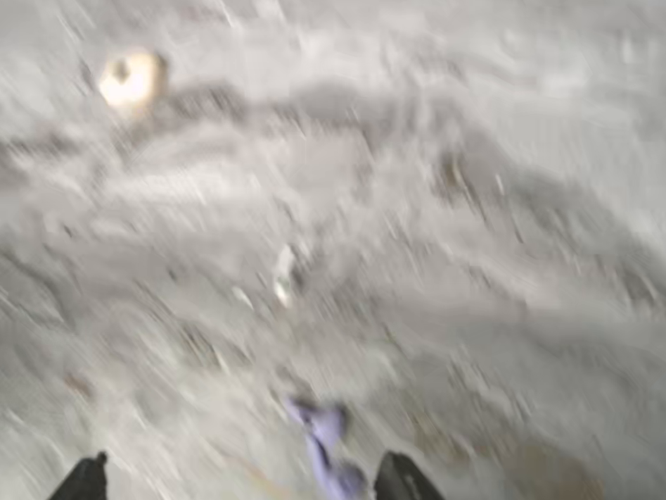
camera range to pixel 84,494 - 0.077 m
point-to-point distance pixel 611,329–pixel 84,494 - 0.239 m
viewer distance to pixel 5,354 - 0.299 m
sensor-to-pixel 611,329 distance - 0.249 m
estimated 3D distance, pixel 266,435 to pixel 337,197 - 0.138 m
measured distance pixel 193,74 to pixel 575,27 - 0.275 m
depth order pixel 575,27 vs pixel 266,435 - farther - pixel 575,27
